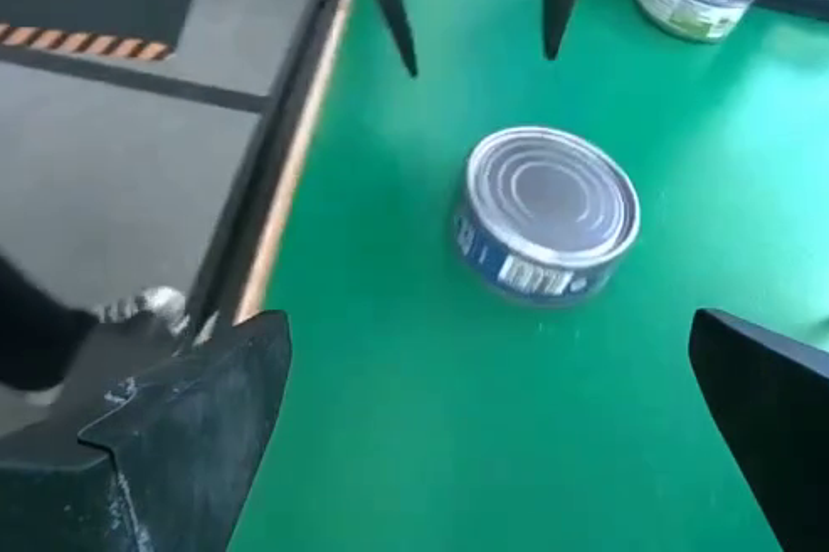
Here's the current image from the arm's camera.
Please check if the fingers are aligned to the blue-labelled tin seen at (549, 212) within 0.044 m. Yes
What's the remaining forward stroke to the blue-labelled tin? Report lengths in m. The blue-labelled tin is 0.13 m ahead.
